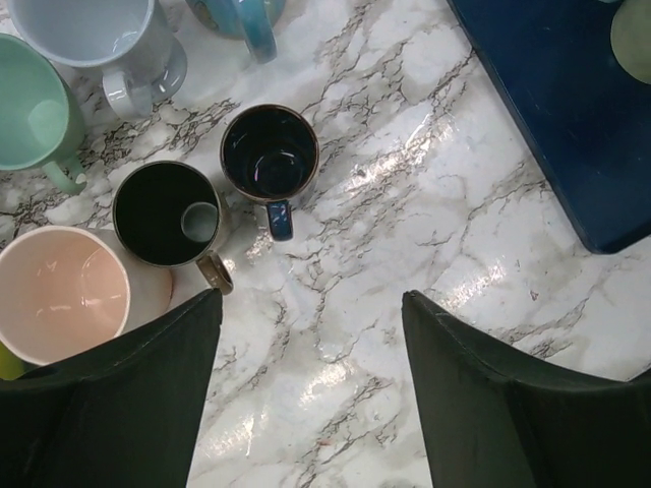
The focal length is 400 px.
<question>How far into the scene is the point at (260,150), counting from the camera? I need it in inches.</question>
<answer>That's 12.5in.</answer>
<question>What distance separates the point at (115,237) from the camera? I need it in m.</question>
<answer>Looks like 0.258m.</answer>
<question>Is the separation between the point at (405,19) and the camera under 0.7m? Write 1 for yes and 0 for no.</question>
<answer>1</answer>
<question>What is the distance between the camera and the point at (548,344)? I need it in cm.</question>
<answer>The depth is 34.3cm.</answer>
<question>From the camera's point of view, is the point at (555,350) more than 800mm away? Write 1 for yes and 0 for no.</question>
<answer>0</answer>
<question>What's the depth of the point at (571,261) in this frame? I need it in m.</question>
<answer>Around 0.344m.</answer>
